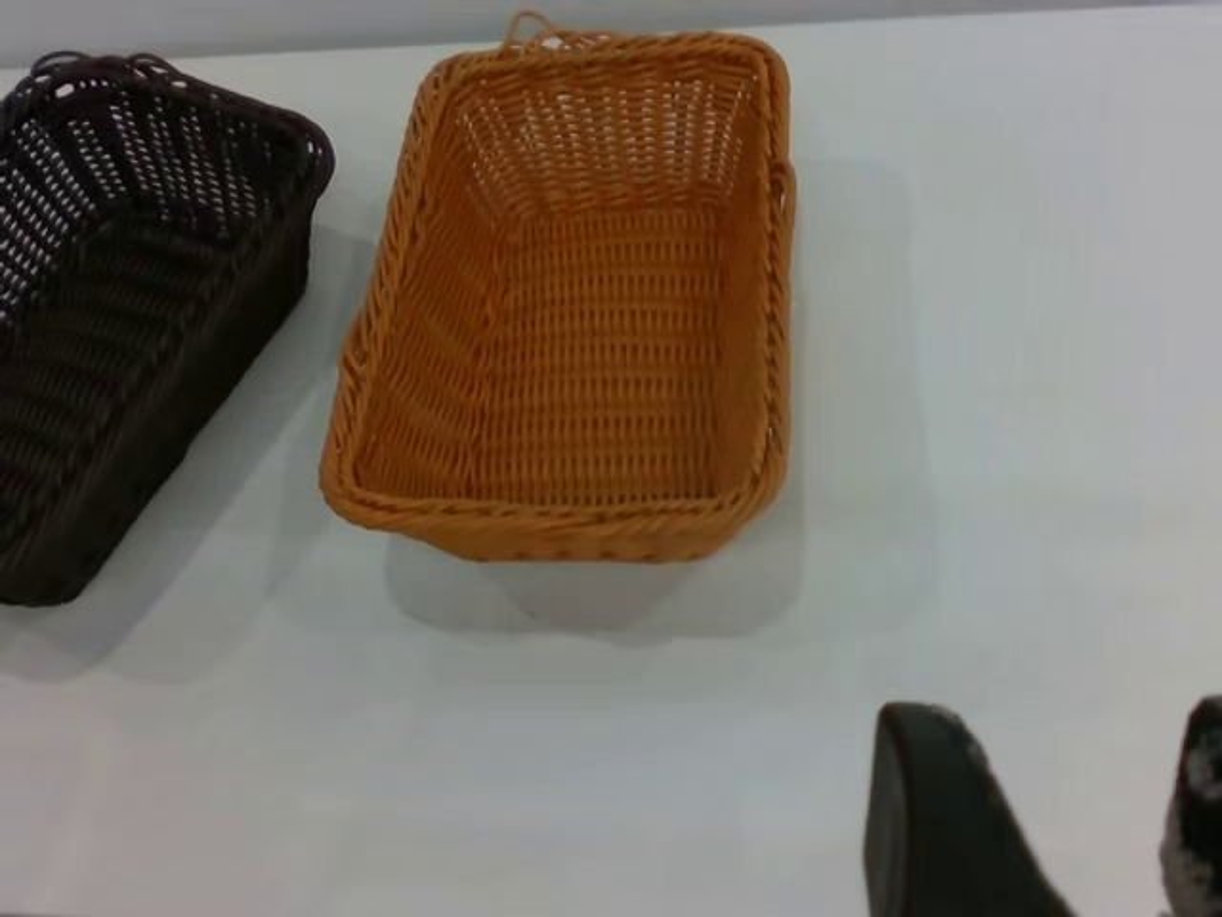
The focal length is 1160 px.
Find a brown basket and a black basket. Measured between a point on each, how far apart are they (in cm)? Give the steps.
Brown basket: pixel (573, 308), depth ≈ 59.5 cm
Black basket: pixel (134, 327), depth ≈ 63.4 cm
Gap across the image ≈ 23.9 cm
Depth gap = 63.4 - 59.5 = 3.9 cm
Straight-line distance = √(gap across the image² + depth gap²) = √(23.9² + 3.9²) = 24.2 cm
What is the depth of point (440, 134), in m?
0.570
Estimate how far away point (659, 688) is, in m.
0.492
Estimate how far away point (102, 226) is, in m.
0.676
